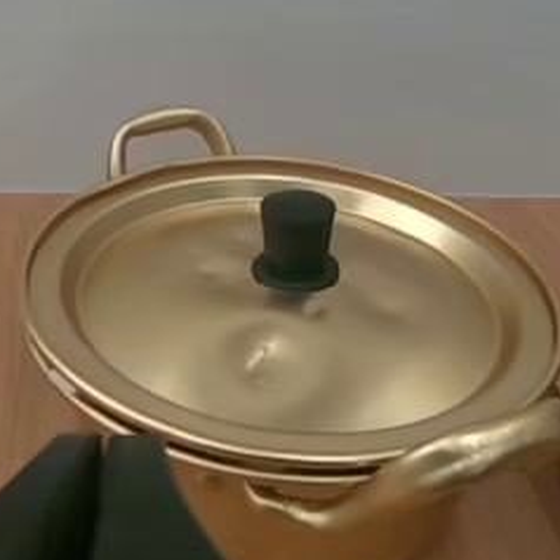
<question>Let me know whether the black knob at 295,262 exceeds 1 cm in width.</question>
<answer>yes</answer>
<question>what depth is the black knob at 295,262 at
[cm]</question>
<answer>28.1</answer>
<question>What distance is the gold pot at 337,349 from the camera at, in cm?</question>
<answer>26.2</answer>
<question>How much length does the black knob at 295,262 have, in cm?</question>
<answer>3.1</answer>
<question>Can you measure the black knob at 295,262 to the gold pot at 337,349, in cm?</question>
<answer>3.3</answer>
